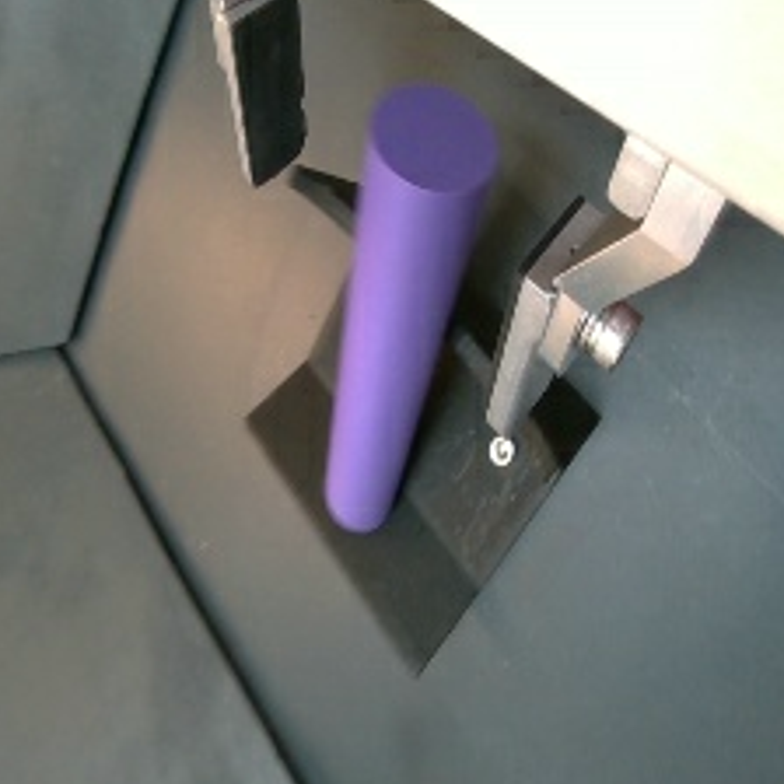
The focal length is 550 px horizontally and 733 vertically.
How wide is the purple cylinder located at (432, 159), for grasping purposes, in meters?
0.030
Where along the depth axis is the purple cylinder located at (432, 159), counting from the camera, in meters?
0.130
